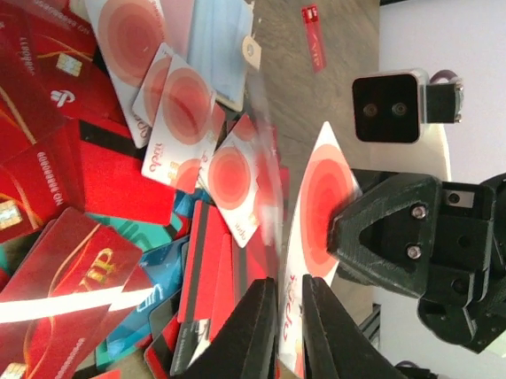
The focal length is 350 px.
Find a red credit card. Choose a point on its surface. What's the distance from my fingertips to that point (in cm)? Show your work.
Where the fingertips would meet: pixel (289, 297), depth ≈ 9.5 cm
Red credit card: pixel (310, 12), depth ≈ 45.7 cm
Forward = object depth - fingertip depth = 45.7 - 9.5 = 36.2 cm
Right of the fingertips ≈ 3.0 cm
Down from the fingertips ≈ -24.5 cm
Total distance = √(forward² + right² + down²) = √(36.2² + 3.0² + (-24.5)²) = 43.8 cm
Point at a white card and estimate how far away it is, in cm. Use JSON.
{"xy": [127, 19], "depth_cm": 19.9}
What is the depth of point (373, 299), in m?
0.788
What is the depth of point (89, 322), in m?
0.184
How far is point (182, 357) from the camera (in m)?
0.242
